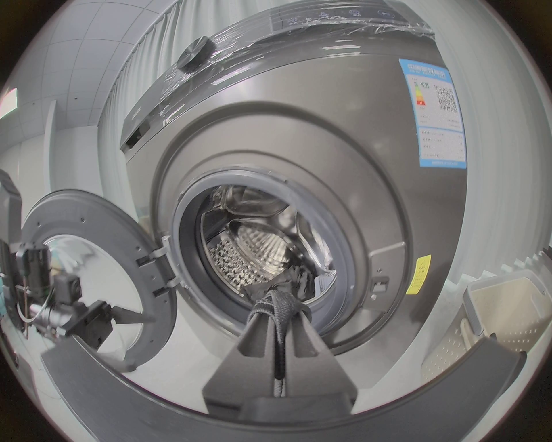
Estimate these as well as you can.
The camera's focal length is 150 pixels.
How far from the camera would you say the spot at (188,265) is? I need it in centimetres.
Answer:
28.0cm
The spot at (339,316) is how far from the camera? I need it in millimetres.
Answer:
182mm
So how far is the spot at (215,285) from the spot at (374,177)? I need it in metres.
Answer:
0.376m
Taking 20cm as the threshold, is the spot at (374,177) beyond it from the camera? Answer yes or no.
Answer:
no
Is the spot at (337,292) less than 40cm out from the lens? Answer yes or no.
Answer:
yes
